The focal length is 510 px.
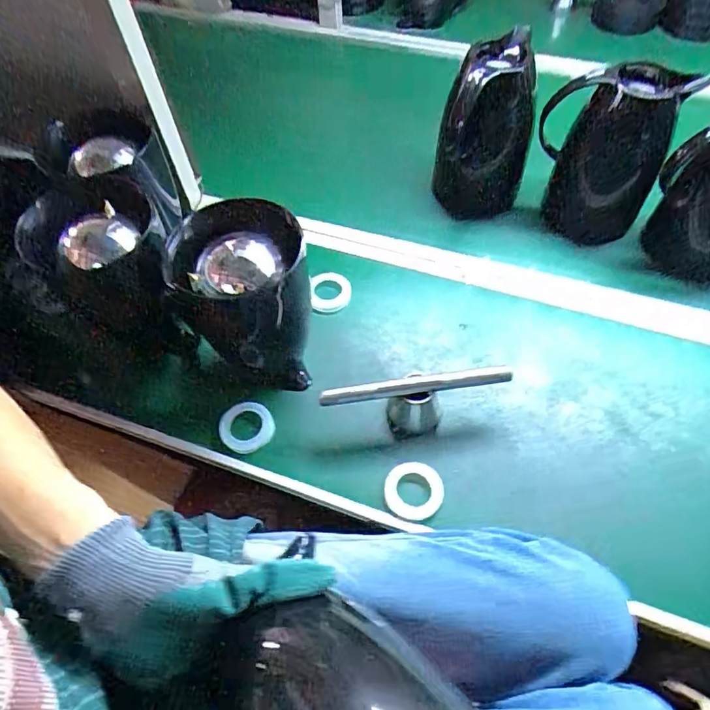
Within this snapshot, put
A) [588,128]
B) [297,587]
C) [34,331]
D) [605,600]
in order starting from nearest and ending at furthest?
[297,587]
[605,600]
[34,331]
[588,128]

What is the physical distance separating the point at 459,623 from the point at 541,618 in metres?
0.06

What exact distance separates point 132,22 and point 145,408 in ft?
1.39

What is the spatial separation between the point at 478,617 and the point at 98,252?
484mm

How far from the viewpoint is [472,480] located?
0.54m

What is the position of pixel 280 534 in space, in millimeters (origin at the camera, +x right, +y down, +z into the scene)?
(-71, 172, 489)

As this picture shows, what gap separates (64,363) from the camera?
0.59m

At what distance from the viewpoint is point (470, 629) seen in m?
0.37

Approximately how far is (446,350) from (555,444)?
163 mm

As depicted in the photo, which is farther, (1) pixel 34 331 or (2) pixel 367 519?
(1) pixel 34 331

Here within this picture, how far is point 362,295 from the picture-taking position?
0.69m

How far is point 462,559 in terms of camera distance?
15.92 inches

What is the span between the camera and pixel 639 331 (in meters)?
0.64

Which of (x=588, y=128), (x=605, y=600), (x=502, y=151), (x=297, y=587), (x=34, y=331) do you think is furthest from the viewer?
(x=502, y=151)

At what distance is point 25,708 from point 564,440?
50.2 centimetres

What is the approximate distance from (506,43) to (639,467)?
1.800 feet

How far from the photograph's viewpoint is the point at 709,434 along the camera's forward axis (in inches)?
21.55

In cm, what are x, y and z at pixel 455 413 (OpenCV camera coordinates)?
(11.3, 6.6, 57.2)

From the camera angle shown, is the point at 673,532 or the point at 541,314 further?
the point at 541,314

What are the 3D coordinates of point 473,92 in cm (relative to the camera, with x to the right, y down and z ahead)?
(13.3, -29.4, 57.0)

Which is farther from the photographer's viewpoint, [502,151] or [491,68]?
[502,151]

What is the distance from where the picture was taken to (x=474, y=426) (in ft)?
1.87

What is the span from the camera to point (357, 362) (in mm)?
617
